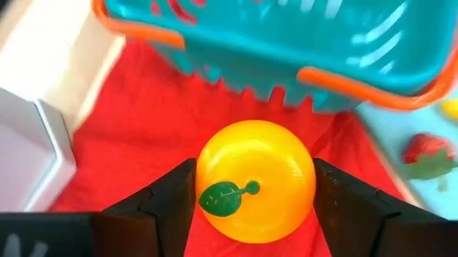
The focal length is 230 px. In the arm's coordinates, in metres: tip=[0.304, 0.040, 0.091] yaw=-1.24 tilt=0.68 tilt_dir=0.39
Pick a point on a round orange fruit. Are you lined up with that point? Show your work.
Round orange fruit: at (255, 175)
Where the gripper would land, going straight down: (252, 171)
Offset right in the picture ≈ 0.000 m
Offset up in the picture ≈ -0.005 m
Picture right, in the arm's axes = (cos(yaw), sin(yaw)) = (cos(-1.24), sin(-1.24)) = (0.325, -0.946)
Picture up, in the arm's axes = (-sin(yaw), cos(yaw)) = (0.946, 0.325)
Move = offset right × picture right + offset up × picture up = 0.000 × (0.325, -0.946) + (-0.005) × (0.946, 0.325) = (-0.005, -0.002) m
Goal = tip + move = (0.304, 0.040) + (-0.005, -0.002) = (0.299, 0.038) m
Distance to move = √((-0.005)² + (-0.002)²) = 0.005 m
Lined up (within 0.02 m)? 0.005 < 0.02, so yes
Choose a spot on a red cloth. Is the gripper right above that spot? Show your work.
Red cloth: at (161, 111)
Where the gripper would land, going straight down: (252, 171)
Offset right in the picture ≈ -0.081 m
Offset up in the picture ≈ 0.072 m
Picture right, in the arm's axes = (cos(yaw), sin(yaw)) = (cos(-1.24), sin(-1.24)) = (0.325, -0.946)
Picture up, in the arm's axes = (-sin(yaw), cos(yaw)) = (0.946, 0.325)
Move = offset right × picture right + offset up × picture up = -0.081 × (0.325, -0.946) + 0.072 × (0.946, 0.325) = (0.042, 0.100) m
Goal = tip + move = (0.304, 0.040) + (0.042, 0.100) = (0.346, 0.140) m
Distance to move = √(0.042² + 0.100²) = 0.108 m
Lined up (within 0.02 m)? 0.108 ≥ 0.02, so no
